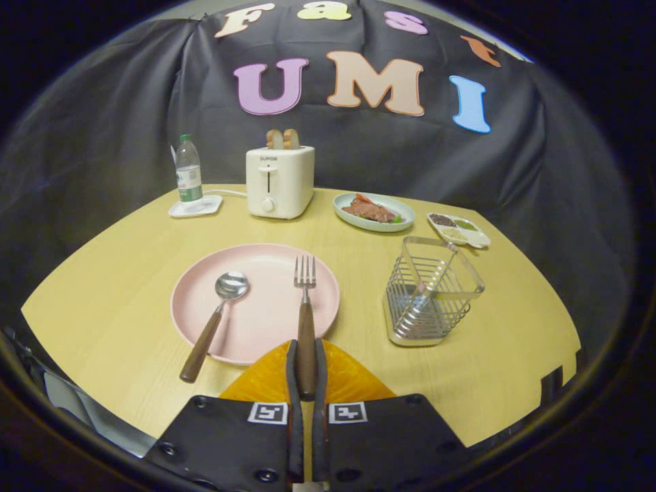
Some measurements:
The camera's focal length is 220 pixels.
The 3D distance between the white toaster near (279, 181) and the pink plate near (265, 328) comes to 32 cm.
The white toaster near (279, 181) has a depth from the camera of 42 cm.
From the lens, the small divided dish near (458, 229) is about 53 cm away.
